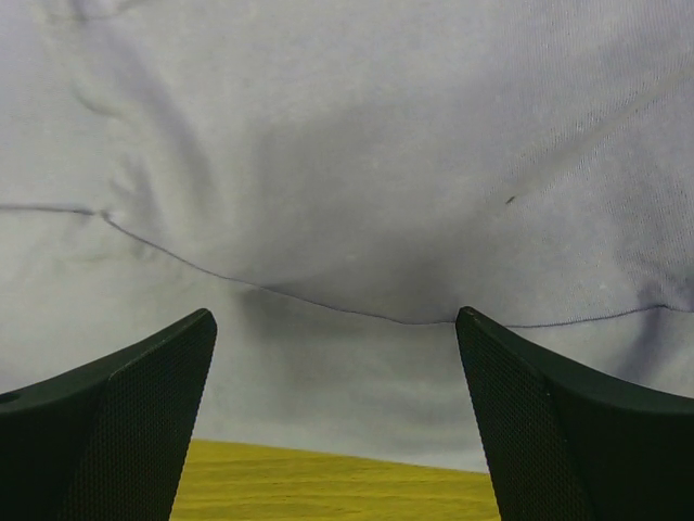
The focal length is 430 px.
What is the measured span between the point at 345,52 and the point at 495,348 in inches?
3.99

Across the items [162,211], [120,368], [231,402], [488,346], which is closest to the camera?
[120,368]

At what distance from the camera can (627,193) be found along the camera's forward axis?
0.452 ft

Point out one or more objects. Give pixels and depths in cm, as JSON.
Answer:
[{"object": "cloth", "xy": [358, 163], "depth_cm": 14.6}]

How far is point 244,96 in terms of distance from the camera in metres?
0.14

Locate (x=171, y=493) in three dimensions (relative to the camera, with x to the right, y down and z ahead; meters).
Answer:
(-0.049, 0.063, 0.115)

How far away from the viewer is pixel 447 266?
0.15 metres

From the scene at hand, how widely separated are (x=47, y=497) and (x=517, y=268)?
0.14m

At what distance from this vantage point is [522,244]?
14.7 cm

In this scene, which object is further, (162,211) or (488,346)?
(162,211)

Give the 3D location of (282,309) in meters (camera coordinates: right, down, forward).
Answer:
(-0.027, 0.018, 0.168)

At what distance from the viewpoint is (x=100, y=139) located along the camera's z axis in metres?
0.16

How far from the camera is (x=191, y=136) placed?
0.15 meters

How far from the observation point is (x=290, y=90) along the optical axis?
0.14m

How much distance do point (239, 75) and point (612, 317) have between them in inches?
6.11

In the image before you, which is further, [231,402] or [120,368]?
[231,402]

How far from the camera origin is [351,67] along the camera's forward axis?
0.14 m

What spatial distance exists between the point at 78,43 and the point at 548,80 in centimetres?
15.8
